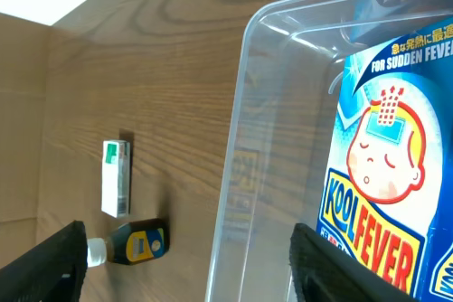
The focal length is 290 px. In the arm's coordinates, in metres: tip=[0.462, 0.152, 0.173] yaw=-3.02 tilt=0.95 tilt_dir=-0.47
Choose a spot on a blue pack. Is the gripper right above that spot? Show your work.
Blue pack: at (399, 217)
Spot straight below the gripper: (349, 202)
Gap right in the picture ≈ 0.031 m
Gap up in the picture ≈ -0.001 m
Picture right, in the arm's axes = (cos(yaw), sin(yaw)) = (cos(-3.02), sin(-3.02)) = (-0.993, -0.121)
Picture up, in the arm's axes = (-sin(yaw), cos(yaw)) = (0.121, -0.993)
Move = gap right × picture right + gap up × picture up = 0.031 × (-0.993, -0.121) + (-0.001) × (0.121, -0.993) = (-0.031, -0.003) m
Target = tip + move = (0.462, 0.152) + (-0.031, -0.003) = (0.431, 0.149) m
Length of the move = √((-0.031)² + (-0.003)²) = 0.031 m
Lined up (within 0.02 m)? 0.031 ≥ 0.02, so no
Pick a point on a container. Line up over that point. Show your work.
Container: at (314, 27)
Spot straight below the gripper: (349, 202)
Gap right in the picture ≈ -0.013 m
Gap up in the picture ≈ 0.108 m
Picture right, in the arm's axes = (cos(yaw), sin(yaw)) = (cos(-3.02), sin(-3.02)) = (-0.993, -0.121)
Picture up, in the arm's axes = (-sin(yaw), cos(yaw)) = (0.121, -0.993)
Move = gap right × picture right + gap up × picture up = -0.013 × (-0.993, -0.121) + 0.108 × (0.121, -0.993) = (0.026, -0.106) m
Target = tip + move = (0.462, 0.152) + (0.026, -0.106) = (0.488, 0.046) m
Length of the move = √(0.026² + (-0.106)²) = 0.109 m
Lined up before moving (within 0.02 m)? 0.109 ≥ 0.02, so no
